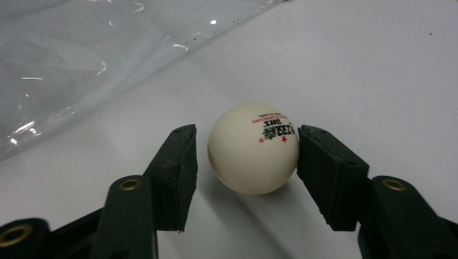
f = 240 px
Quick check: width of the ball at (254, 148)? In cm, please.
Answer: about 3.2 cm
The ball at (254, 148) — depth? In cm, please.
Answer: about 7.6 cm
